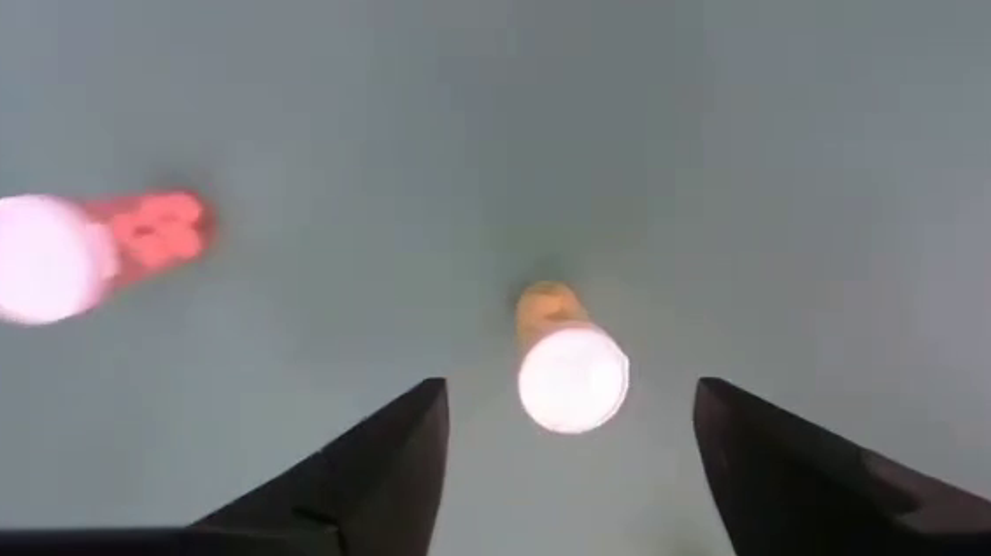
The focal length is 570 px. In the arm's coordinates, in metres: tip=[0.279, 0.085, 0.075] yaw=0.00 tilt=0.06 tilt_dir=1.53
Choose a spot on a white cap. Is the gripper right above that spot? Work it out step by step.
White cap: pixel (37, 253)
Spot straight below the gripper: (563, 298)
Error right in the picture ≈ -0.114 m
Error up in the picture ≈ 0.027 m
Picture right, in the arm's axes = (cos(yaw), sin(yaw)) = (cos(0.00), sin(0.00)) = (1.000, 0.000)
Picture up, in the arm's axes = (-sin(yaw), cos(yaw)) = (0.000, 1.000)
Move = error right × picture right + error up × picture up = -0.114 × (1.000, 0.000) + 0.027 × (0.000, 1.000) = (-0.114, 0.027) m
Target = tip + move = (0.279, 0.085) + (-0.114, 0.027) = (0.165, 0.112) m
Length of the move = √((-0.114)² + 0.027²) = 0.117 m
Lined up (within 0.02 m)? 0.117 ≥ 0.02, so no
